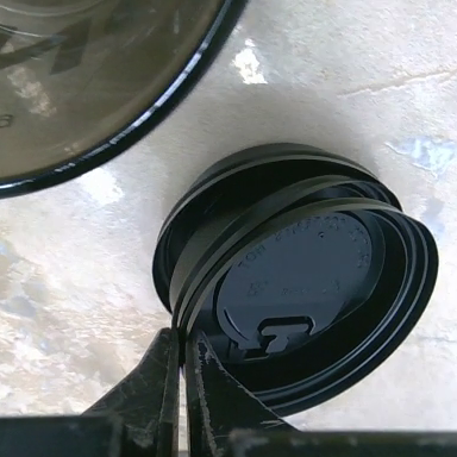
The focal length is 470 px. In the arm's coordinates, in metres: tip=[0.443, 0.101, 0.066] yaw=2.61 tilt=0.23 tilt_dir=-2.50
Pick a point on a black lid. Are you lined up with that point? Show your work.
Black lid: pixel (290, 258)
Spot straight below the gripper: (175, 268)
Offset right in the image ≈ 0.039 m
Offset up in the image ≈ 0.013 m
Image right, in the arm's axes = (cos(yaw), sin(yaw)) = (cos(2.61), sin(2.61)) = (-0.862, 0.507)
Image up, in the arm's axes = (-sin(yaw), cos(yaw)) = (-0.507, -0.862)
Move = offset right × image right + offset up × image up = 0.039 × (-0.862, 0.507) + 0.013 × (-0.507, -0.862) = (-0.040, 0.009) m
New position = tip + move = (0.443, 0.101) + (-0.040, 0.009) = (0.403, 0.110) m
Distance to move = √((-0.040)² + 0.009²) = 0.041 m
Lined up (within 0.02 m)? 0.041 ≥ 0.02, so no
